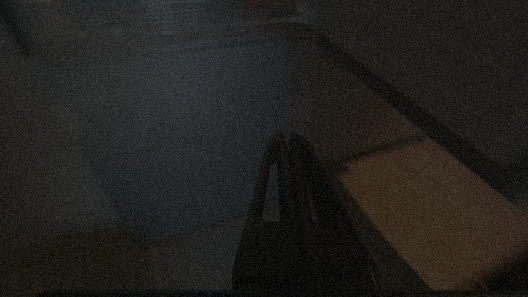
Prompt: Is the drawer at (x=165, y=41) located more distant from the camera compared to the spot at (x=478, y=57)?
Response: yes

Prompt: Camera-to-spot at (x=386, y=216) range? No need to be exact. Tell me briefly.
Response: About 119 cm from the camera.

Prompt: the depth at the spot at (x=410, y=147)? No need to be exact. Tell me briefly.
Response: About 150 cm from the camera.

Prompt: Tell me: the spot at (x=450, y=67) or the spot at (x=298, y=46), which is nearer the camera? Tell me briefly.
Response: The spot at (x=450, y=67) is closer.

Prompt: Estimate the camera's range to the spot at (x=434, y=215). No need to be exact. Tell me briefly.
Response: Roughly 120 cm from the viewpoint.

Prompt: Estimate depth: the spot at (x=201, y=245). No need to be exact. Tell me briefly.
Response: Its depth is about 106 cm.

